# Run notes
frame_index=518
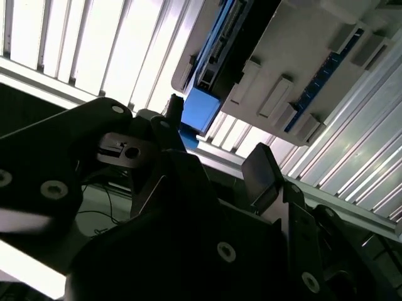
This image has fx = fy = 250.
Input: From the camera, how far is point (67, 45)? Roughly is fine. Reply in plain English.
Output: Maybe 30 centimeters.
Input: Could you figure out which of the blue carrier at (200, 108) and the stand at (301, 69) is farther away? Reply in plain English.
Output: The stand sits farther back.
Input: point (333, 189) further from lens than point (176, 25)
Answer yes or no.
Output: yes
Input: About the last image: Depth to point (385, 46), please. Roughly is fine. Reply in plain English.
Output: Around 26 centimeters.
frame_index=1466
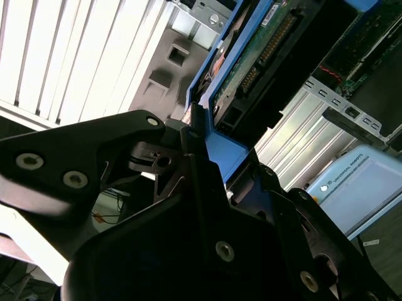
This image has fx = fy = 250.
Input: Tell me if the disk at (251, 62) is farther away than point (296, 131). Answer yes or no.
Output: no
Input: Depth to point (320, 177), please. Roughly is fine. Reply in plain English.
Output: The depth is 52 centimeters.
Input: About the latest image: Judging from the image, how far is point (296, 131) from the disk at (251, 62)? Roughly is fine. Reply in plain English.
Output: 42 centimeters or so.
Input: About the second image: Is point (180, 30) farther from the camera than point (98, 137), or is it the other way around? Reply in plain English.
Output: point (180, 30)
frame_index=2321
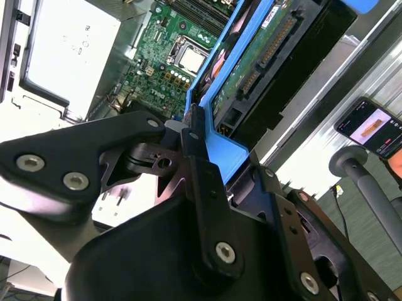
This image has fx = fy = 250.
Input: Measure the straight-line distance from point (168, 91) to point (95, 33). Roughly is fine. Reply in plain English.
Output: 19 centimeters or so.
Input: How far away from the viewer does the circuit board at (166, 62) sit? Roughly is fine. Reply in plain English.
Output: That's 41 centimeters.
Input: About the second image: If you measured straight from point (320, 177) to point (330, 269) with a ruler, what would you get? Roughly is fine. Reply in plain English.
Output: Just about 47 centimeters.
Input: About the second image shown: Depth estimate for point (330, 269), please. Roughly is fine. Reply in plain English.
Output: Close to 10 centimeters.
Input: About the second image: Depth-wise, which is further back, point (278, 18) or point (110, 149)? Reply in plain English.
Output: Point (278, 18) is more distant.
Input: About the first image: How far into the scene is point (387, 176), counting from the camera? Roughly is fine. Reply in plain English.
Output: 39 centimeters, roughly.
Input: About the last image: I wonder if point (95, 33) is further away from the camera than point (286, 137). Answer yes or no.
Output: no
